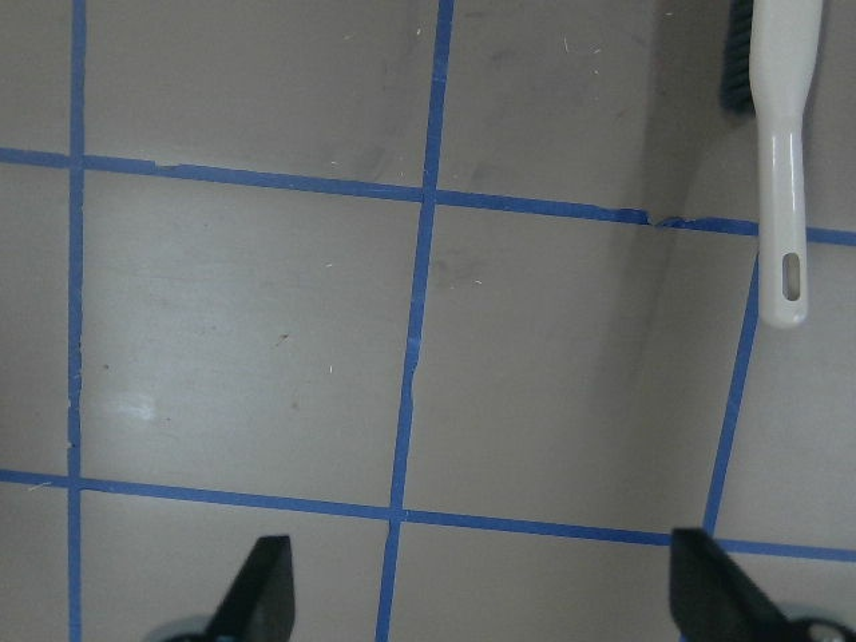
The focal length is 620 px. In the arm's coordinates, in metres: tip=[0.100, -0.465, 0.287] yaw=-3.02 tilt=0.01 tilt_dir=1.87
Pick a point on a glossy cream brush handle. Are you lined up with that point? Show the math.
Glossy cream brush handle: pixel (785, 26)
Going straight down, the gripper lands at: (450, 358)
Gap right in the picture ≈ 0.194 m
Gap up in the picture ≈ 0.203 m
Picture right, in the arm's axes = (cos(yaw), sin(yaw)) = (cos(-3.02), sin(-3.02)) = (-0.993, -0.121)
Picture up, in the arm's axes = (-sin(yaw), cos(yaw)) = (0.121, -0.993)
Move = gap right × picture right + gap up × picture up = 0.194 × (-0.993, -0.121) + 0.203 × (0.121, -0.993) = (-0.168, -0.225) m
Target = tip + move = (0.100, -0.465) + (-0.168, -0.225) = (-0.068, -0.690) m
Distance to move = √((-0.168)² + (-0.225)²) = 0.281 m
Lined up (within 0.02 m)? 0.281 ≥ 0.02, so no
